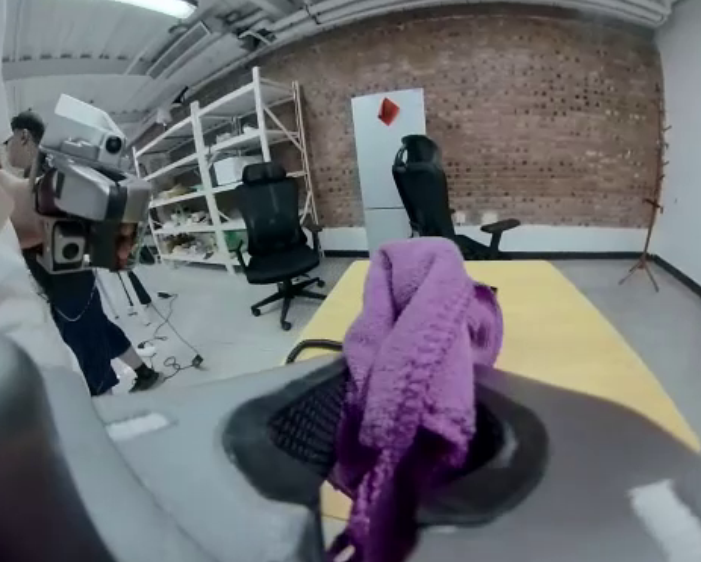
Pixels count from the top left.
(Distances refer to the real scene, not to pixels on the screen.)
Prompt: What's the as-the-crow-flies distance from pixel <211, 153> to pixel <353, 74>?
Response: 1.68 metres

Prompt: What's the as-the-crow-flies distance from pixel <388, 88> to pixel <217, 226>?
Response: 2.23 metres

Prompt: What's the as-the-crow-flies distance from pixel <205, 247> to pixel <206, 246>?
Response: 0.04 metres

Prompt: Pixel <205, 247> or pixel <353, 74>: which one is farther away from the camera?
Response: pixel <205, 247>

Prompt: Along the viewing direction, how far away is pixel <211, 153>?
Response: 2.07 metres

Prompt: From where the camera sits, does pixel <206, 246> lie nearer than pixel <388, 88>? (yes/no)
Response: no

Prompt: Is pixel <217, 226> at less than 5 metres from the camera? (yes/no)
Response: yes

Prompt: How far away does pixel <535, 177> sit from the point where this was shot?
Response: 1.45 metres

